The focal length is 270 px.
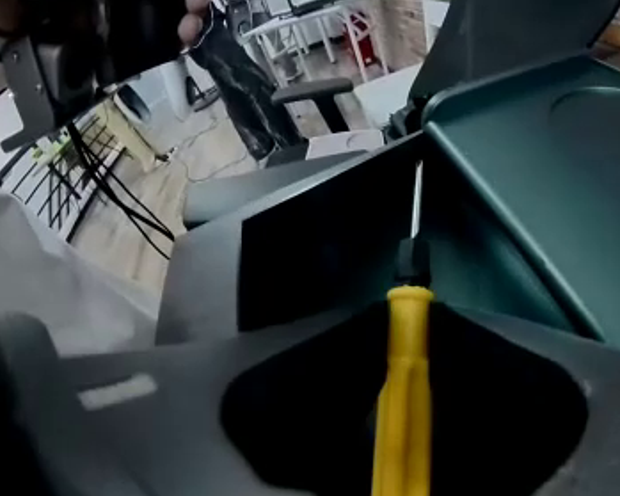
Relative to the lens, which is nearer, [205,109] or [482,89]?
[482,89]

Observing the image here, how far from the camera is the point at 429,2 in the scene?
69.1 cm

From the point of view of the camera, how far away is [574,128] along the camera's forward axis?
7.6cm

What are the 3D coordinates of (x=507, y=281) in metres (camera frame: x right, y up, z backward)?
(0.102, -0.024, -0.121)

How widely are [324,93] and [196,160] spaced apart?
1.83 meters

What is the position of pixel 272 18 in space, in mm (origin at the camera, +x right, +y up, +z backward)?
(-362, 1426, -1417)

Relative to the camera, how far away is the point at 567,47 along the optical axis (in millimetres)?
173

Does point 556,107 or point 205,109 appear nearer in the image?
point 556,107

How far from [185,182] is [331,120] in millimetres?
1656

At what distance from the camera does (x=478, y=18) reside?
352 millimetres

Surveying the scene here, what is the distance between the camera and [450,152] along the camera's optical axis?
10.7 cm

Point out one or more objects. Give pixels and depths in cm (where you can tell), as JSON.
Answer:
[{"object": "dark green box", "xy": [308, 246]}, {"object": "screwdriver", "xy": [405, 397], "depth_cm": 10.6}]

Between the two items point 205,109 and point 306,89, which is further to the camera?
point 205,109

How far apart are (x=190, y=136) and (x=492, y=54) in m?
2.83

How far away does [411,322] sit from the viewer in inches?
4.18

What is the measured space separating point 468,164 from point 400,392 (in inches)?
4.05

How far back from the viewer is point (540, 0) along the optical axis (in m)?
0.20

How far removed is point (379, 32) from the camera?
54.40 inches
